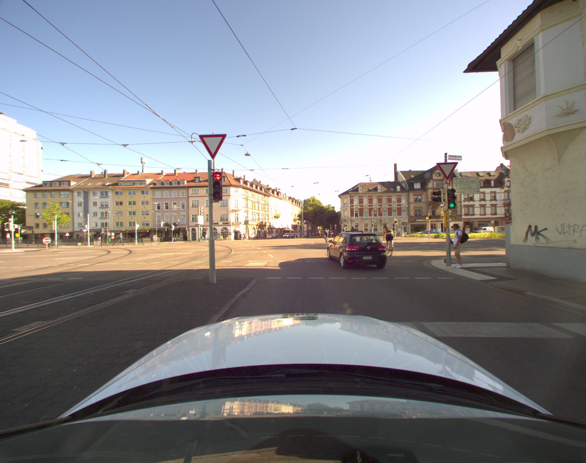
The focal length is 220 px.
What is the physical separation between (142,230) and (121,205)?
9433 mm

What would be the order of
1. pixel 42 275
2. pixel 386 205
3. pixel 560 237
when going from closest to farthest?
pixel 560 237, pixel 42 275, pixel 386 205

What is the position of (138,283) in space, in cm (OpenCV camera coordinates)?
(-457, 152, 633)

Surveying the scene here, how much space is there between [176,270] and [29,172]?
119103 mm

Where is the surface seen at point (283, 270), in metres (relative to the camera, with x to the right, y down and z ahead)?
(-0.51, 1.51, 8.35)

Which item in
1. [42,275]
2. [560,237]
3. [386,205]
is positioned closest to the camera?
[560,237]

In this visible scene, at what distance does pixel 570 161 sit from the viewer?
5.88 m

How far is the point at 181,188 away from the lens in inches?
2296

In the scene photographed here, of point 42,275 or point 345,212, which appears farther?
point 345,212

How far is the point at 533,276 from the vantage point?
637cm

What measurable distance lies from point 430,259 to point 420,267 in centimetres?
278

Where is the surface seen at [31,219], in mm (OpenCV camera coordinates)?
(-71410, -2743, 58880)

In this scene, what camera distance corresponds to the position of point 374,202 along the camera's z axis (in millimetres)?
57586

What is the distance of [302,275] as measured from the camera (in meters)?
7.48

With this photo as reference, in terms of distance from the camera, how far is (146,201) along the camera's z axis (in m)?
58.7

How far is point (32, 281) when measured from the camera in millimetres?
6985

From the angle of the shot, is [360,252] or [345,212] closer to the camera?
[360,252]

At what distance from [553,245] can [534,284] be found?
70.3 inches

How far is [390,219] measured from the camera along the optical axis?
5719cm

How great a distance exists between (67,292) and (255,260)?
21.4 ft

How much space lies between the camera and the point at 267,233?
74.3 meters

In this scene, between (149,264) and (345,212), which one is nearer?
(149,264)

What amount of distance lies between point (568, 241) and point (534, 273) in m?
1.25
